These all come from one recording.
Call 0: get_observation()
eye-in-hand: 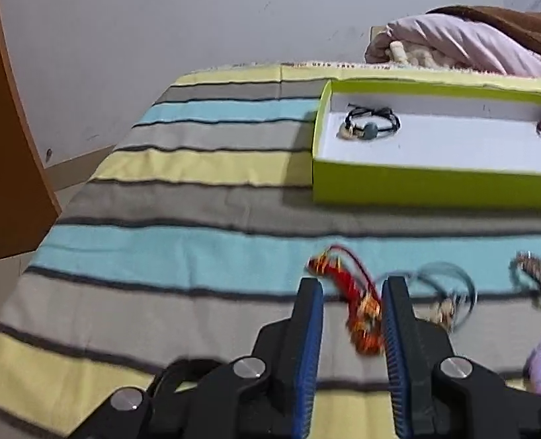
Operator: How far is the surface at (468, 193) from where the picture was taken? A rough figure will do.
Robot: ~0.25 m
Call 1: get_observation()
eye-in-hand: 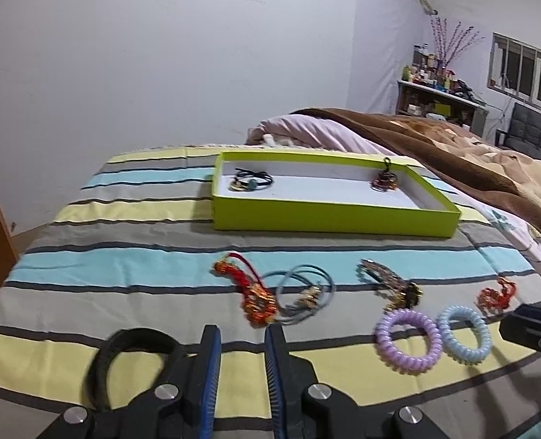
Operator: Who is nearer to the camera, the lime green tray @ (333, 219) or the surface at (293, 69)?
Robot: the lime green tray @ (333, 219)
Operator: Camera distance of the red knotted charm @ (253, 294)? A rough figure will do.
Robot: ~0.21 m
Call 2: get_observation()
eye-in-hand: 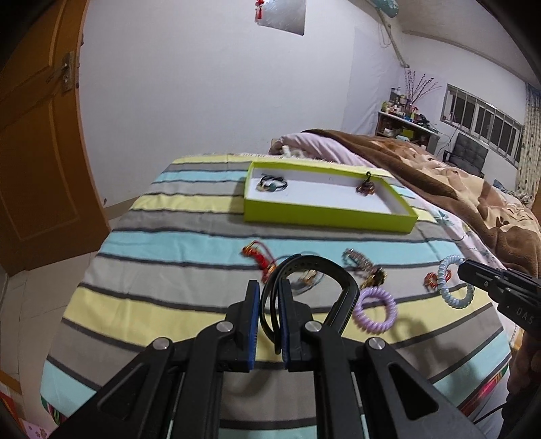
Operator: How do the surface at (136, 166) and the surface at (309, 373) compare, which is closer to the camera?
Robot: the surface at (309, 373)
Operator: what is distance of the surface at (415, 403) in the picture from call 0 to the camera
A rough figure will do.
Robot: ~0.07 m
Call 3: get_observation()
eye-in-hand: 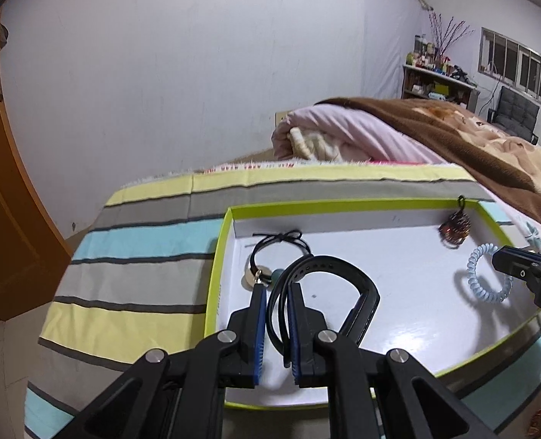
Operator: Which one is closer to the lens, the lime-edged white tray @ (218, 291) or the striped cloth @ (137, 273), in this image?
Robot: the lime-edged white tray
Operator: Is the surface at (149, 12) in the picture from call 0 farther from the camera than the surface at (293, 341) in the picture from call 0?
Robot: yep
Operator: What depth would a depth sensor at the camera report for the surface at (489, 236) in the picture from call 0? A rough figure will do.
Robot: ~0.23 m
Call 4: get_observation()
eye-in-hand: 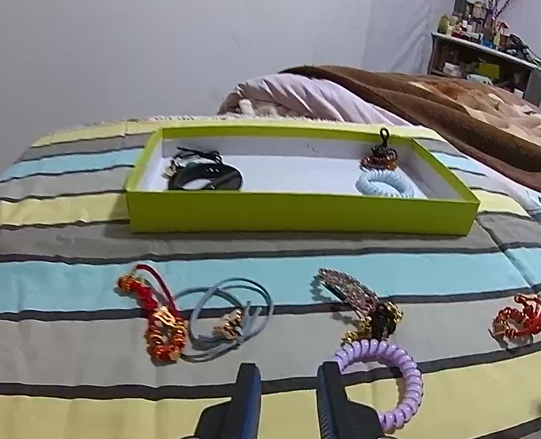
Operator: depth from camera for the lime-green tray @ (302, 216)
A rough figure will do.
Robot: ~0.27 m
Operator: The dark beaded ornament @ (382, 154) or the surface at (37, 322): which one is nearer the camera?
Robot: the surface at (37, 322)
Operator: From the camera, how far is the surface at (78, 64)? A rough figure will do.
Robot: ~1.07 m
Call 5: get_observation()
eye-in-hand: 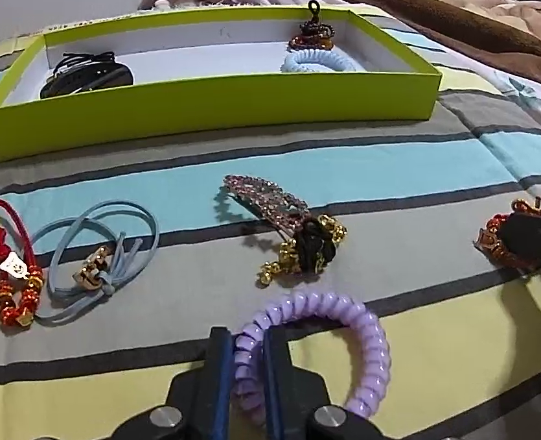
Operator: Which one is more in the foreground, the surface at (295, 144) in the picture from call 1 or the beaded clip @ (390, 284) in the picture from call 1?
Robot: the beaded clip @ (390, 284) in the picture from call 1
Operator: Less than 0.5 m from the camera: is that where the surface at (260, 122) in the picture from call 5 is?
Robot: yep
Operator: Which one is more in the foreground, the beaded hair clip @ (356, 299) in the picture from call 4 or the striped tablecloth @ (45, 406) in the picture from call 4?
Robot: the striped tablecloth
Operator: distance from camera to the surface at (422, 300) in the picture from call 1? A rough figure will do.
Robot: ~0.22 m
